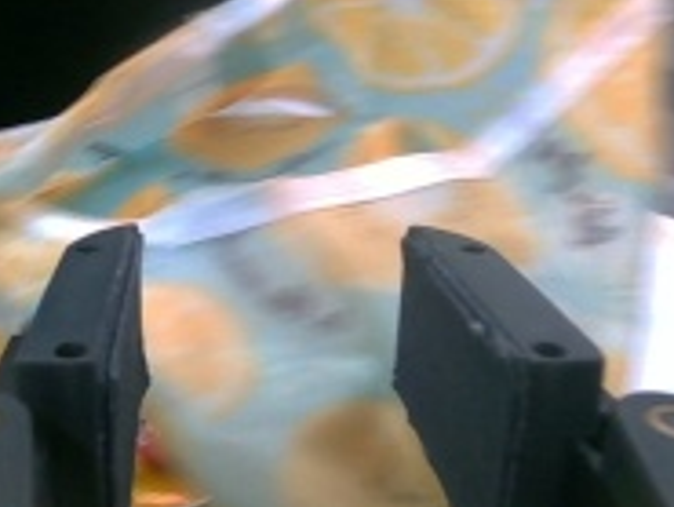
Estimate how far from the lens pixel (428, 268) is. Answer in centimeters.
9.6
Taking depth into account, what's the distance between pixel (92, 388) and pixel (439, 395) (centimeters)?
4.1
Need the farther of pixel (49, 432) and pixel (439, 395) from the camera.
pixel (439, 395)
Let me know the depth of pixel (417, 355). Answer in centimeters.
10.0
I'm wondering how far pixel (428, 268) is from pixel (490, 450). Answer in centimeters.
2.3
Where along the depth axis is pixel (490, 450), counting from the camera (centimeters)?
8.2
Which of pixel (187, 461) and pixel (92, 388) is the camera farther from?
pixel (187, 461)
